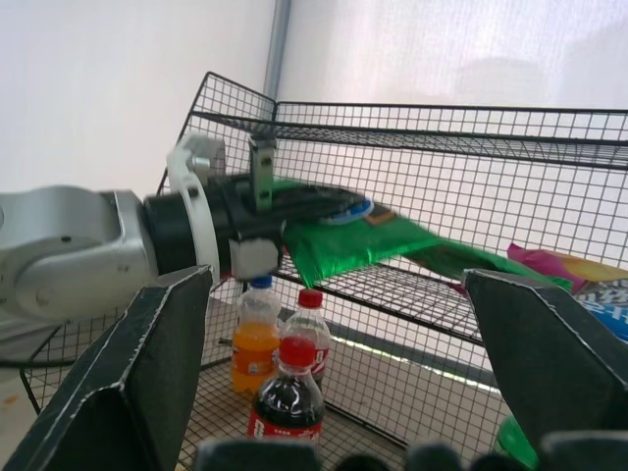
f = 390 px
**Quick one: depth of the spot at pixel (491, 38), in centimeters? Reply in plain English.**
The distance between the lens and the spot at pixel (491, 38) is 64.8 centimeters.

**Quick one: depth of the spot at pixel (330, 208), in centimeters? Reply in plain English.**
The distance between the lens and the spot at pixel (330, 208) is 21.4 centimeters.

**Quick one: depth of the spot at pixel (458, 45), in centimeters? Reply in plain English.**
The distance between the lens and the spot at pixel (458, 45) is 67.5 centimeters.

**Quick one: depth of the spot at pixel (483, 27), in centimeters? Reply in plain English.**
The distance between the lens and the spot at pixel (483, 27) is 65.4 centimeters.

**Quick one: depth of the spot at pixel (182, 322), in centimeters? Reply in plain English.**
The distance between the lens and the spot at pixel (182, 322) is 8.0 centimeters.

